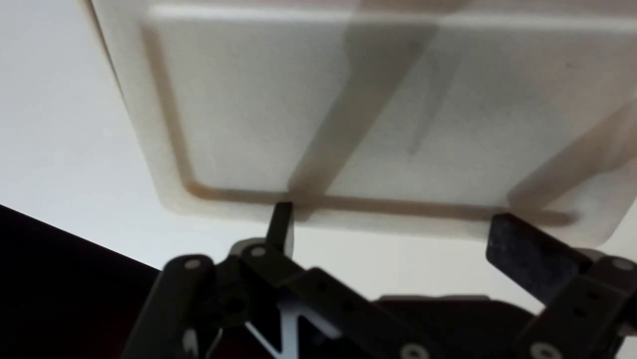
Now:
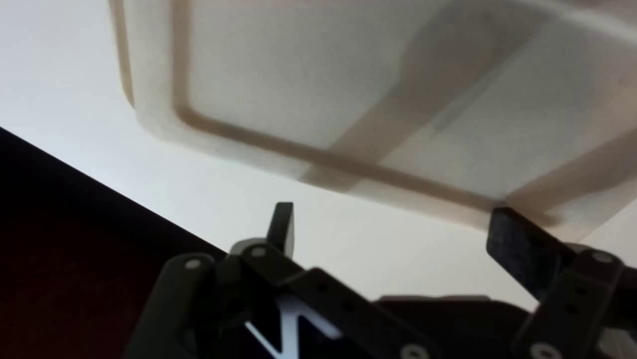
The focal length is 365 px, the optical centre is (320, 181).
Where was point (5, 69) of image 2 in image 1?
[110, 205]
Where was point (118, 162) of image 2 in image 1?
hidden
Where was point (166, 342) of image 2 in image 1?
on the gripper
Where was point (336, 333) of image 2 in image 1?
on the gripper
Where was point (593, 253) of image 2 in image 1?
on the gripper
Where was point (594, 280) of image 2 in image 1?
on the gripper
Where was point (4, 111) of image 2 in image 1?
[110, 237]
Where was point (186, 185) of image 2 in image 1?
hidden
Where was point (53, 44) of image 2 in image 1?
[144, 179]
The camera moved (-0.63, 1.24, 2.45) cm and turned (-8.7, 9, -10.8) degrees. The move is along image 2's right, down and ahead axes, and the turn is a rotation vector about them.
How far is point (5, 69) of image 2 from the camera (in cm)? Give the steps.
Same point in image 1: (110, 205)
Lens distortion: small
With the camera's turn undone = (110, 205) rotated by (8.7, -9, 10.8) degrees = (27, 98)
Disparity in y = 98 - 69 = 29 px
Pixels from centre = 98 - 181 = -83 px
Depth = (focal length * move down - pixels from centre * move ahead) / disparity = (365 * 1.24 - (-83) * 2.45) / 29 = (452.6 - (-203.35)) / 29 = 655.95 / 29 = 22.6 cm
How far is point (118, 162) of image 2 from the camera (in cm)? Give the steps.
Same point in image 1: hidden, so can't triangulate
Depth by eye ~ 27.9 cm
